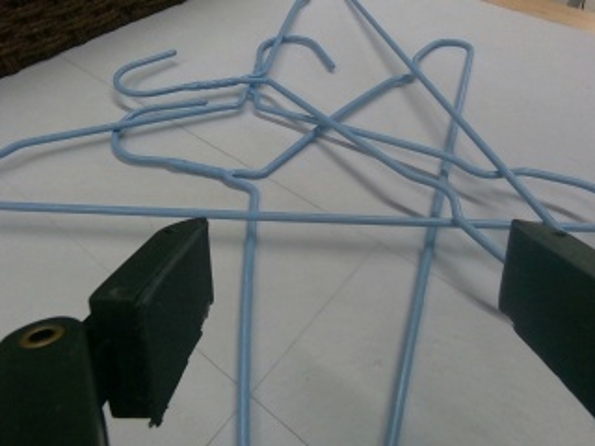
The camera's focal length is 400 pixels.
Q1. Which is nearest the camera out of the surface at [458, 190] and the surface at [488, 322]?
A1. surface at [488, 322]

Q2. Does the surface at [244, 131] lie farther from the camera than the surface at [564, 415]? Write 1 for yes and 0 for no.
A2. 1

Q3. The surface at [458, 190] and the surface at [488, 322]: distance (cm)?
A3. 7.9

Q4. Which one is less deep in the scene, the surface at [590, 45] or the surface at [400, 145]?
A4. surface at [400, 145]

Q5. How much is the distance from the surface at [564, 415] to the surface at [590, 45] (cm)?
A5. 31.0

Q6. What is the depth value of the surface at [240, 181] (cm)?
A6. 22.5

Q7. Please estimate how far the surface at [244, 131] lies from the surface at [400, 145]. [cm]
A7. 9.7

